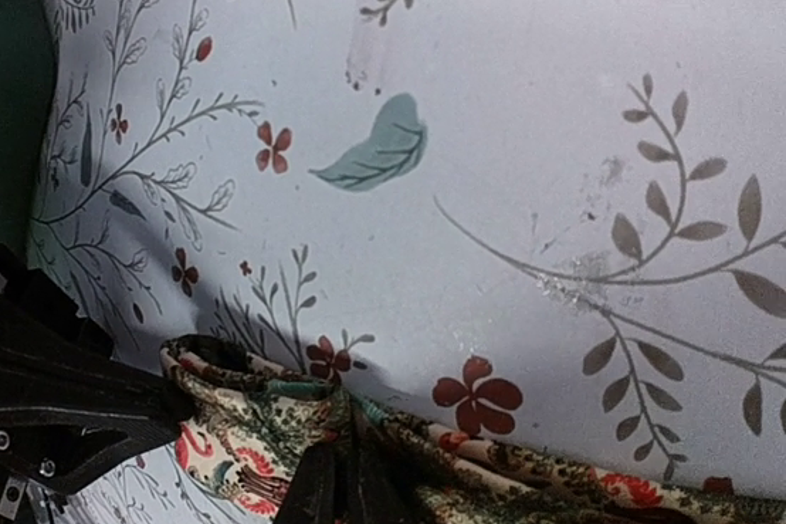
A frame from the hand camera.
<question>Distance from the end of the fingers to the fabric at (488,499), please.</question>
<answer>roughly 34 millimeters</answer>
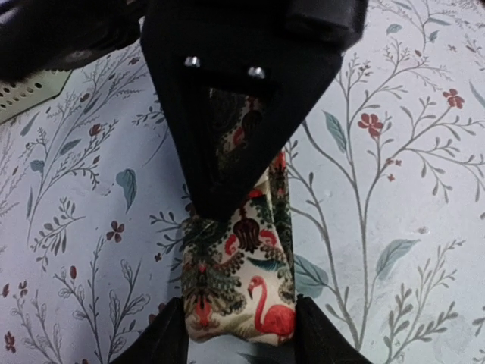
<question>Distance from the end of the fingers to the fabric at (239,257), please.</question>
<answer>roughly 26 millimeters</answer>
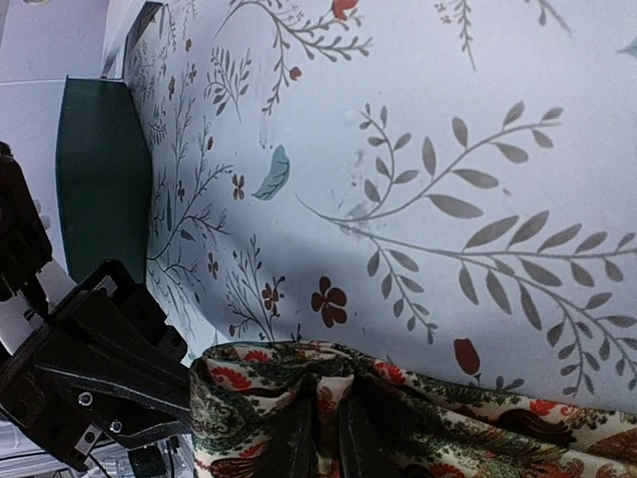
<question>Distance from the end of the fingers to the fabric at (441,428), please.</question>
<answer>roughly 37 millimeters</answer>
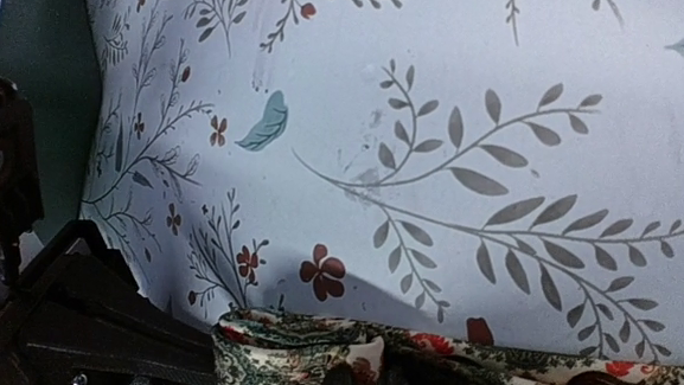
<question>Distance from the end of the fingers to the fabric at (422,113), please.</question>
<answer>roughly 68 millimeters</answer>
